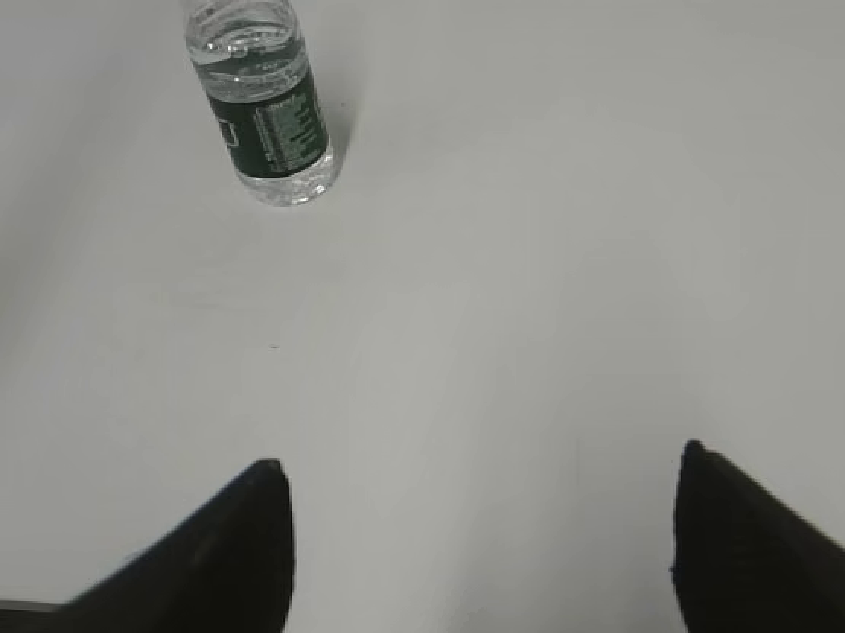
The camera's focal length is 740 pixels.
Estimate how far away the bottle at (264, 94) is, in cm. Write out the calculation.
True size ≈ 5.8 cm
Edges: (213, 112), (313, 79)
Size in pixels = √((313 − 213)² + (112 − 79)²) = 105 px
Depth = focal length × true size / size in pixels = 740 × 5.8 / 105 = 40.9 cm
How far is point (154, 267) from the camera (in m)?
0.441
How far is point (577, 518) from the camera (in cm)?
34.7
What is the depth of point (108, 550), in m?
0.342
